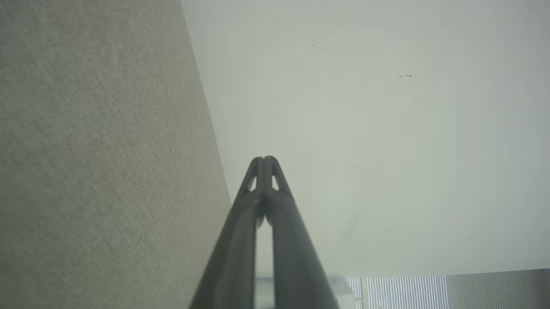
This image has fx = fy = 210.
**Question:** Say which is more distant from the camera: the spot at 489,71 or the spot at 155,222. Tell me briefly.
**Answer:** The spot at 489,71, I'd say.

**Question:** What is the direct line distance between the spot at 500,28 and the spot at 283,132 in inches? Tell me briefly.
**Answer:** About 24.8 inches.

**Question:** how far is it the spot at 489,71 to the spot at 449,44
Answer in inches. Tell me briefly.
**Answer:** Approximately 5.6 inches.

**Question:** Compared with the spot at 500,28, is the spot at 488,137 farther from the camera? Yes or no?
**Answer:** yes

**Question:** quick q: the spot at 283,132 under 50 inches from the cam? Yes or no?
**Answer:** yes

**Question:** Next, the distance between the spot at 358,72 and the spot at 488,137. Answer in inches. Tell me briefly.
**Answer:** Best guess: 19.1 inches.

